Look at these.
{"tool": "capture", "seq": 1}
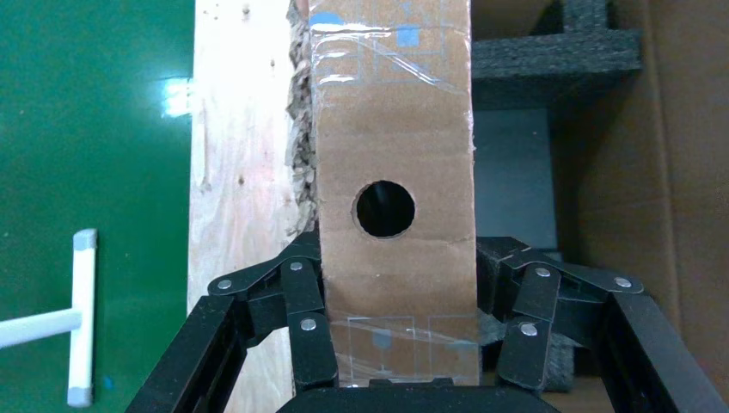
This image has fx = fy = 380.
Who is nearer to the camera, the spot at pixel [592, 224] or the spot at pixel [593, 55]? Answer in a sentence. The nearer to the camera, of the spot at pixel [592, 224] and the spot at pixel [593, 55], is the spot at pixel [593, 55].
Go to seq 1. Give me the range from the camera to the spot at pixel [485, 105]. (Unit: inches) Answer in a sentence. The spot at pixel [485, 105] lies at roughly 17.4 inches from the camera.
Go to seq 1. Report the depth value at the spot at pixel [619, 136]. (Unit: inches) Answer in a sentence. The spot at pixel [619, 136] is at a depth of 15.6 inches.
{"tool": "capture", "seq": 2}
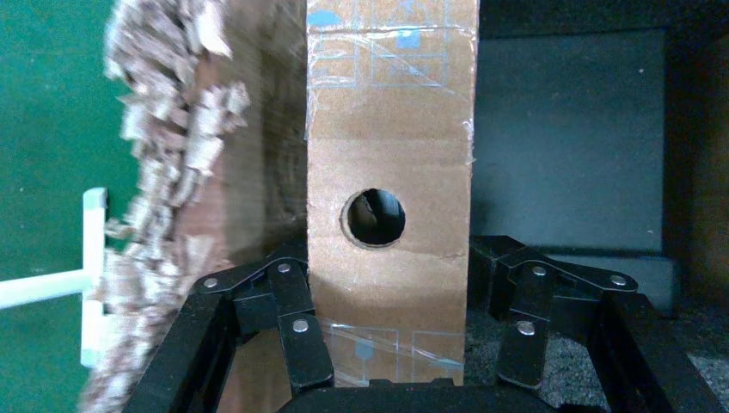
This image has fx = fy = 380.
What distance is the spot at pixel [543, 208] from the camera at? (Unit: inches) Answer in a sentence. Looking through the camera, the spot at pixel [543, 208] is about 11.9 inches away.
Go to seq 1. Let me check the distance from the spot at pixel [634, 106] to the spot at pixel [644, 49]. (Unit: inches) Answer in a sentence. The straight-line distance between the spot at pixel [634, 106] and the spot at pixel [644, 49] is 2.1 inches.
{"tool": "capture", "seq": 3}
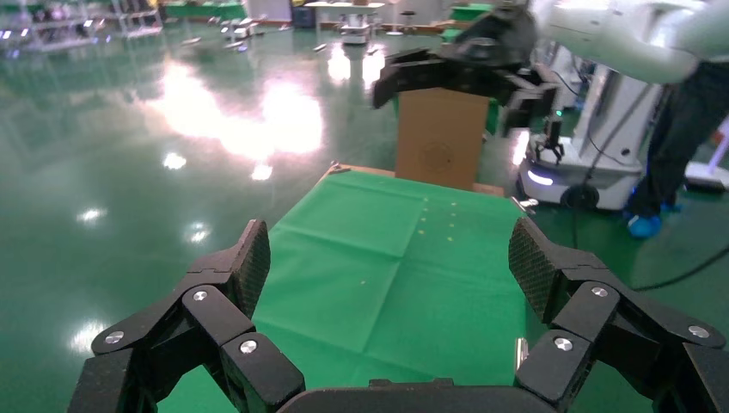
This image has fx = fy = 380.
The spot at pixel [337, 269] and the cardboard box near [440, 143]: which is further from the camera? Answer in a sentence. In terms of distance to the camera, between the spot at pixel [337, 269] and the cardboard box near [440, 143] the larger belongs to the cardboard box near [440, 143].
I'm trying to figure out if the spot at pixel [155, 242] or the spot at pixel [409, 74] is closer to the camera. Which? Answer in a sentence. Of the spot at pixel [155, 242] and the spot at pixel [409, 74], the one in front from the camera's view is the spot at pixel [409, 74].
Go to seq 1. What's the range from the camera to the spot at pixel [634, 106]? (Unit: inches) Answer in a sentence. The camera sees the spot at pixel [634, 106] at a depth of 14.7 inches.
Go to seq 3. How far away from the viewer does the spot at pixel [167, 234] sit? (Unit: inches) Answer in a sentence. The estimated depth of the spot at pixel [167, 234] from the camera is 86.0 inches.
